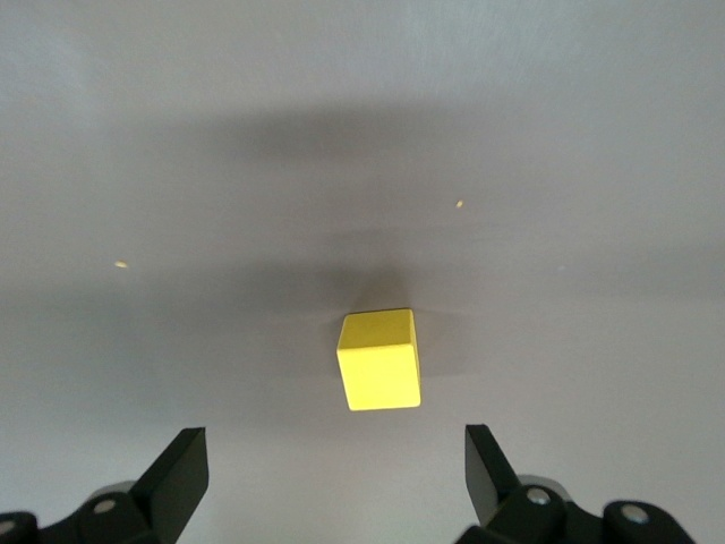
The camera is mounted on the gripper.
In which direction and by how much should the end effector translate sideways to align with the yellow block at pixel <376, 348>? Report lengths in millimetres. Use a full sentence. I need to move sideways to line up with the yellow block at pixel <376, 348>, and the move is 19 millimetres to the right.
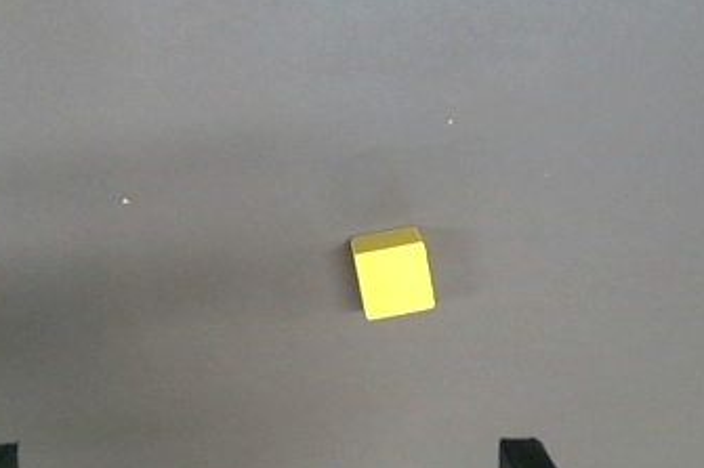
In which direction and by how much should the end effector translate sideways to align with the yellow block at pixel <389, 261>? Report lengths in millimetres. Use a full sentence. I need to move sideways to line up with the yellow block at pixel <389, 261>, and the move is 67 millimetres to the right.
